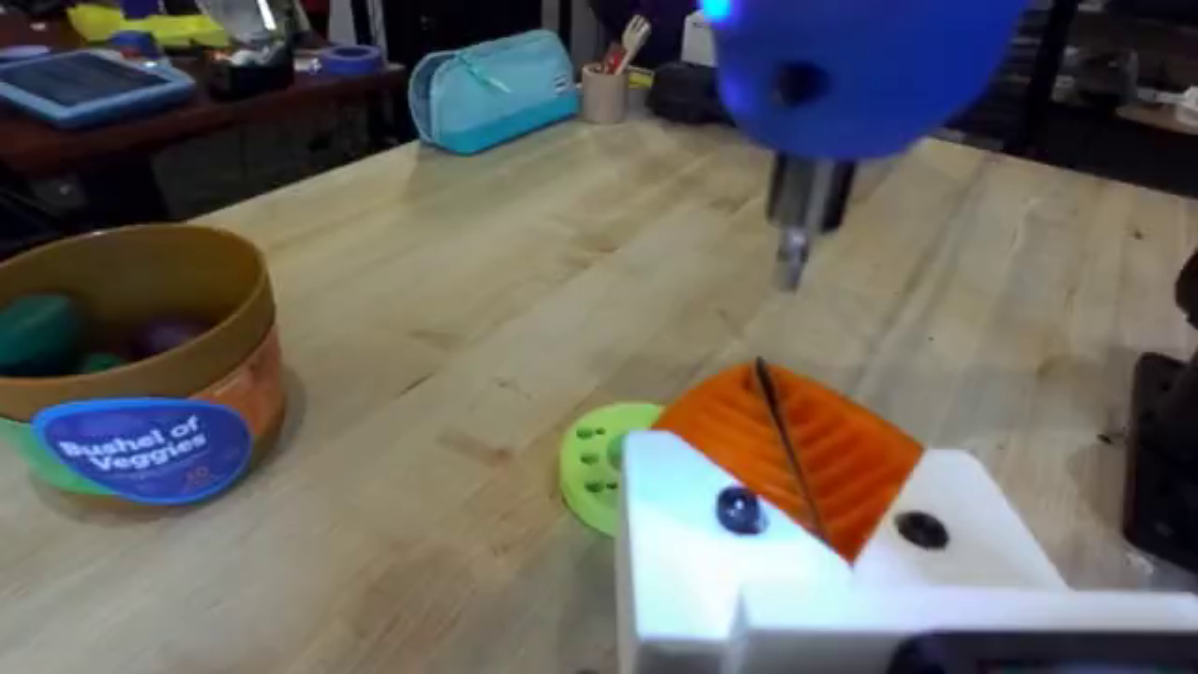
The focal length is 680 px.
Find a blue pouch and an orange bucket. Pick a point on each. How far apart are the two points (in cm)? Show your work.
Blue pouch: at (498, 85), depth ≈ 77.0 cm
Orange bucket: at (139, 366), depth ≈ 29.3 cm
Difference in the image plane ≈ 31.4 cm
Depth difference = 77.0 - 29.3 = 47.7 cm
Total distance = √(difference in the image plane² + depth difference²) = √(31.4² + 47.7²) = 57.1 cm
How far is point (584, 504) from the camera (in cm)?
35.2
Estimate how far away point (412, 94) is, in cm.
73.6
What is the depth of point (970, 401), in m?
0.457
